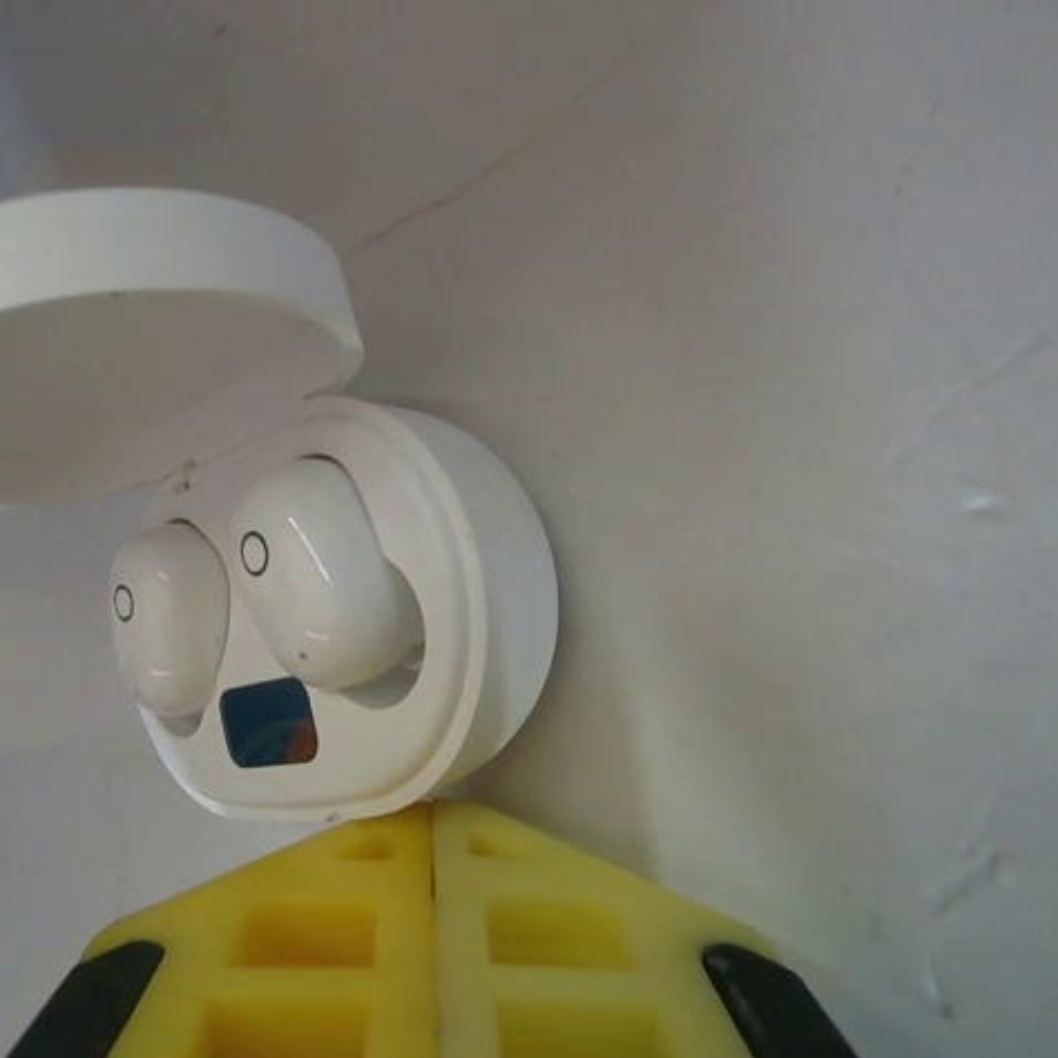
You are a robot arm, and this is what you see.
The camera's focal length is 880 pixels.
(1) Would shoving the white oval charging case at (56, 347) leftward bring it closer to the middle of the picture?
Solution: no
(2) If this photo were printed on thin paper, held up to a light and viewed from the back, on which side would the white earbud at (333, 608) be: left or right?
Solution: right
